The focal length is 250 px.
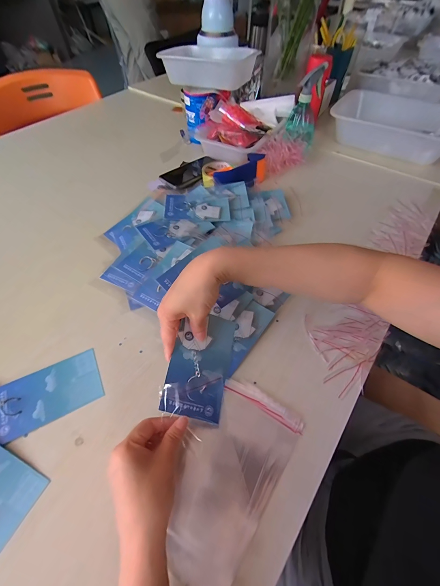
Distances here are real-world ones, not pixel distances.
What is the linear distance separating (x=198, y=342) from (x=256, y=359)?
0.104 metres

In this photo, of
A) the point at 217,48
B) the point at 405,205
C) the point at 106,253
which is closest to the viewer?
the point at 106,253

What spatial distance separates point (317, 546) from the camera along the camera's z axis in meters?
0.399

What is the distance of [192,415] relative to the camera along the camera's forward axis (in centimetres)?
30.0

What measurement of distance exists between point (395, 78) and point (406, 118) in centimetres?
19.6

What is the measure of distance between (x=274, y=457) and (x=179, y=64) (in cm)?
88.9

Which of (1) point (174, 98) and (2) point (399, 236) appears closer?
(2) point (399, 236)

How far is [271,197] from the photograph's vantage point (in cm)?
56.5

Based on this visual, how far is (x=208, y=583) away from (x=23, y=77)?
1.463 m

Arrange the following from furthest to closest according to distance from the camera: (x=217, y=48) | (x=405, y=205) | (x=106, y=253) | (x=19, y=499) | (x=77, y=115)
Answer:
1. (x=77, y=115)
2. (x=217, y=48)
3. (x=405, y=205)
4. (x=106, y=253)
5. (x=19, y=499)

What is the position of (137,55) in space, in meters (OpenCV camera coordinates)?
(-0.550, -1.573, 1.678)

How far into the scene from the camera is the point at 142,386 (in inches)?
14.24

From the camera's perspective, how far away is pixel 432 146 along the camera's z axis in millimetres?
645

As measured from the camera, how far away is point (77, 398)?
35.3cm

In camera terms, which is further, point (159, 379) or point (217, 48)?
point (217, 48)

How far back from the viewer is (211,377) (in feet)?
1.081

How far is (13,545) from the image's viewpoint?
0.265 meters

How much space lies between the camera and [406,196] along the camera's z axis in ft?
1.972

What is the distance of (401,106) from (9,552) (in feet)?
4.313

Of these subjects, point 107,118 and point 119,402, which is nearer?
point 119,402

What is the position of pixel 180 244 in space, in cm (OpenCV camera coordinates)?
(-7.2, -8.8, 46.3)

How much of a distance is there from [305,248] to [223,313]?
0.168 metres

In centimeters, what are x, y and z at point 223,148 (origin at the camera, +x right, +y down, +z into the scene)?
(0.9, -37.2, 65.3)
